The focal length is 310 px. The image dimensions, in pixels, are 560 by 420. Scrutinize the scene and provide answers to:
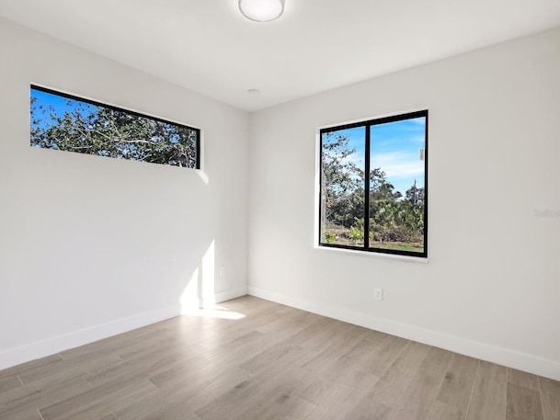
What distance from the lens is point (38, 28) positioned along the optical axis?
2432 mm

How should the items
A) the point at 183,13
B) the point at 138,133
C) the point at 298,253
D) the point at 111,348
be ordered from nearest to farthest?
the point at 183,13
the point at 111,348
the point at 138,133
the point at 298,253

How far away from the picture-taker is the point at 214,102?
153 inches

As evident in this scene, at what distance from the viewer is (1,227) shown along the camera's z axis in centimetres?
230

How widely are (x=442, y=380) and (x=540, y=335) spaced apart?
0.84 meters

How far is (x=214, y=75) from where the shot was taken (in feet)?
10.6

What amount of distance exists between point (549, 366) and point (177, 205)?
3573 mm

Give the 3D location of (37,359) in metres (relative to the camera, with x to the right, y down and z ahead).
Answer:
(-1.92, 1.19, 2.44)

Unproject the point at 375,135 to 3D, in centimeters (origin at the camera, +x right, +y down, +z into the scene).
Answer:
(102, -79, 331)

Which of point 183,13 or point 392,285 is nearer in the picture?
point 183,13

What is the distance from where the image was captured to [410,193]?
3074mm

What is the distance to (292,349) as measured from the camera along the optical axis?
272 centimetres

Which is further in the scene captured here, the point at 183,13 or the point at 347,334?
the point at 347,334

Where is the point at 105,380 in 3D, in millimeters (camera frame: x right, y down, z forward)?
(-1241, 1215, 2187)

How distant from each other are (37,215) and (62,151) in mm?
569

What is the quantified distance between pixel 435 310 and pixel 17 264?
11.5 ft

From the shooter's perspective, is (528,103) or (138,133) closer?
(528,103)

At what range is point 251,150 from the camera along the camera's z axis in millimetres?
4351

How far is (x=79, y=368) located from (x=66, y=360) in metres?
0.21

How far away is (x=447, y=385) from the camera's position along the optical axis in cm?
219

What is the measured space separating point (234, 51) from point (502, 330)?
3222 mm

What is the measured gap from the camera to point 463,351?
104 inches

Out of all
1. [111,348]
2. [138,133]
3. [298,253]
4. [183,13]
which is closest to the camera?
[183,13]
